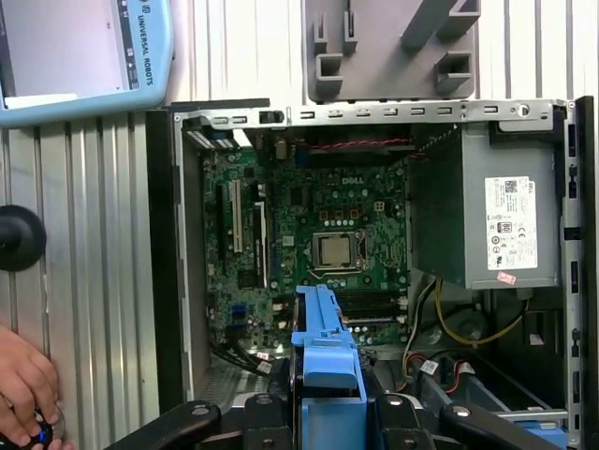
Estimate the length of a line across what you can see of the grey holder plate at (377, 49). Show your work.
Real size ~ 21.0 cm
Edge pixels: (305, 51), (474, 51)
Size in the image = 474 - 305 = 169 px
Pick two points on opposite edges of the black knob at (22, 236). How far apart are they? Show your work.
Real size ~ 7.8 cm
Edge pixels: (22, 207), (22, 269)
Size in the image = 269 - 207 = 62 px
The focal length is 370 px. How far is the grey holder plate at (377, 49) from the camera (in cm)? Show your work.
Depth = focal length * real size / size in the image = 370 * 21.0 / 169 = 46.0 cm
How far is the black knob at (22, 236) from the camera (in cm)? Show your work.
Depth = focal length * real size / size in the image = 370 * 7.8 / 62 = 46.5 cm
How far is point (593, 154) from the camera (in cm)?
29.4
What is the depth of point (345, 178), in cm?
44.9
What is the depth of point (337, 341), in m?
0.149
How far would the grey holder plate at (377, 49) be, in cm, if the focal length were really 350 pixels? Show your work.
Depth = focal length * real size / size in the image = 350 * 21.0 / 169 = 43.5 cm
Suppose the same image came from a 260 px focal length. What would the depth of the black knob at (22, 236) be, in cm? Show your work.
Depth = focal length * real size / size in the image = 260 * 7.8 / 62 = 32.7 cm
